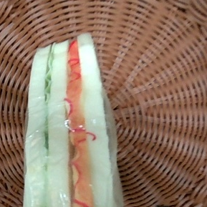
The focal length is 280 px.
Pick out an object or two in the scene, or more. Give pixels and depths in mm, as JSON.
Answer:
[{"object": "sandwich", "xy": [72, 153], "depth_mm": 157}]

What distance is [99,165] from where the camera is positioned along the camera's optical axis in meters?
0.15

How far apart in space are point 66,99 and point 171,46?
0.11 m

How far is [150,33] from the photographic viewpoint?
22.8cm

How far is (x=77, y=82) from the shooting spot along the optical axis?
17.5 centimetres

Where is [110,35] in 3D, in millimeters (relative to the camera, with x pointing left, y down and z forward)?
(-6, -55, 231)

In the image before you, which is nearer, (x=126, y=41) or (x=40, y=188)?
(x=40, y=188)

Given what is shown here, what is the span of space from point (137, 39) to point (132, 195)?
13.7 centimetres

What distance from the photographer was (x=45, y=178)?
0.15 m

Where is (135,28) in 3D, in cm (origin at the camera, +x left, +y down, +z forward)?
(-2.5, -6.0, 22.8)

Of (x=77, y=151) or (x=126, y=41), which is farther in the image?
(x=126, y=41)

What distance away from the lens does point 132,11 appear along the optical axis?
227mm

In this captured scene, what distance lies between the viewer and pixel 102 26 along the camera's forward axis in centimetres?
23.1

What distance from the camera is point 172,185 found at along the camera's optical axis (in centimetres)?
24.6

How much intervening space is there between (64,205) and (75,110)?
5.5 cm

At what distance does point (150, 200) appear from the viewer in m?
0.25

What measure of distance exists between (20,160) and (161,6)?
17.9cm

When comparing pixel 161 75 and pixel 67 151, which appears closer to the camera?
pixel 67 151
